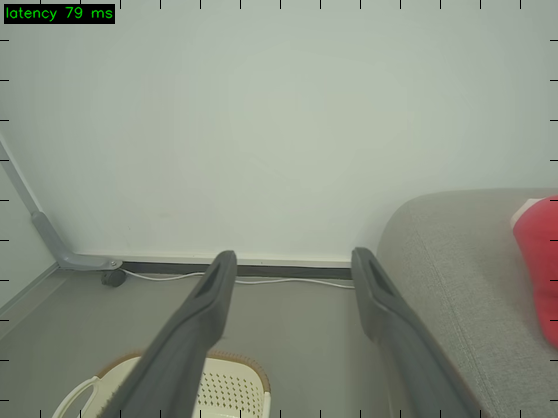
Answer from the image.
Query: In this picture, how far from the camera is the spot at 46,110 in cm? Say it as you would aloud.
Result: Seventy-two centimetres.
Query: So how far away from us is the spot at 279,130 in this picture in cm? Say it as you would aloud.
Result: Sixty-six centimetres.
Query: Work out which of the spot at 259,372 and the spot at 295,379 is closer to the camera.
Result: The spot at 259,372.
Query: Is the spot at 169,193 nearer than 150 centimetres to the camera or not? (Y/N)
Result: Y.
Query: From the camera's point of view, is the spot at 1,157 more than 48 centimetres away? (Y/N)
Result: Y.
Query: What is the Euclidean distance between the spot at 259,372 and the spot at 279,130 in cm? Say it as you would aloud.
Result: Forty-nine centimetres.
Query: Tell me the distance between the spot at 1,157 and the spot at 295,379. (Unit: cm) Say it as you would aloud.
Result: Ninety-three centimetres.
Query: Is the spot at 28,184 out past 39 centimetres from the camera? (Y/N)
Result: Y.
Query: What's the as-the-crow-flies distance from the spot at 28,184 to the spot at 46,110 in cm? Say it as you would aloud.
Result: Twenty-six centimetres.
